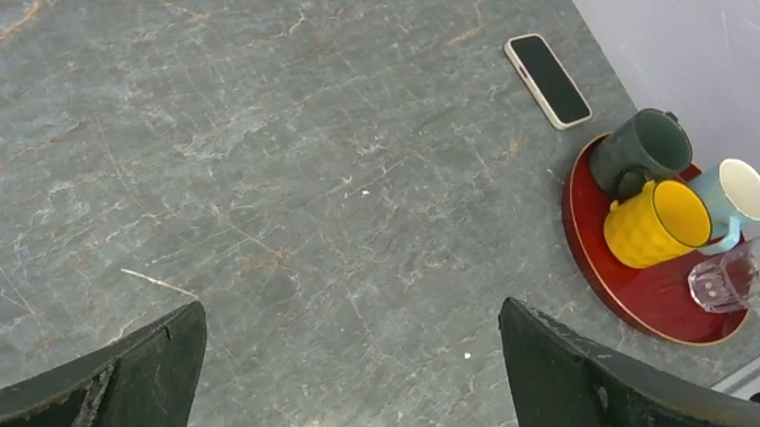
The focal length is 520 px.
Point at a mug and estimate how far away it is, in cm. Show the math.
Position in the image: (734, 191)
Edges: (725, 160), (738, 242)
Size in pixels = √((738 - 725)² + (242 - 160)²) = 83 px
Real size ≈ 10.0 cm
Distance = focal length × real size / size in pixels = 520 × 10.0 / 83 = 62.7 cm
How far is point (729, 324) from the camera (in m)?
0.645
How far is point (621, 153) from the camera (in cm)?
63.4
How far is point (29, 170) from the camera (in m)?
0.453
